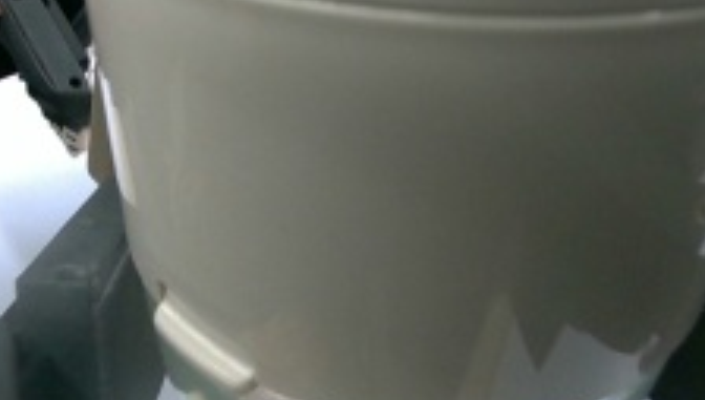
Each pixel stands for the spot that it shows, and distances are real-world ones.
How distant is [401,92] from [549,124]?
0.01 meters

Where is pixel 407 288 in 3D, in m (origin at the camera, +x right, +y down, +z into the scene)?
(0.004, 0.007, 0.057)

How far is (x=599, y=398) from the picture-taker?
7.1 cm

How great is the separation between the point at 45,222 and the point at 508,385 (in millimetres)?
406

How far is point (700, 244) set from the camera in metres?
0.06

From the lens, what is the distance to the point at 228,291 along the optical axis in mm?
63

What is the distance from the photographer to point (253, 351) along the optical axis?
0.215 feet

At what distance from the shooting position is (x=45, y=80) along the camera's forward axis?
0.16 meters

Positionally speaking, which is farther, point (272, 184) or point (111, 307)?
point (111, 307)

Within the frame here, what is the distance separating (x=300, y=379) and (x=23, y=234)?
1.294ft

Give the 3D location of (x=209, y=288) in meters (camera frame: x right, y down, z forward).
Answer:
(-0.013, 0.008, 0.064)

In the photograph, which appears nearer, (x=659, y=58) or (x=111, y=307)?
(x=659, y=58)

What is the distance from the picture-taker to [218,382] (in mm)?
70

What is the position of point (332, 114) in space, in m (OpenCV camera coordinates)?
(-0.002, -0.006, 0.049)

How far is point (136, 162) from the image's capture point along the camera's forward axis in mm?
63

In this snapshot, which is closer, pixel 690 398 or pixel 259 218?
pixel 259 218

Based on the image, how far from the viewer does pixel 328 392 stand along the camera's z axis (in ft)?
0.21

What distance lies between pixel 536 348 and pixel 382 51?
1.24 inches

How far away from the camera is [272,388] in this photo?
0.07 meters
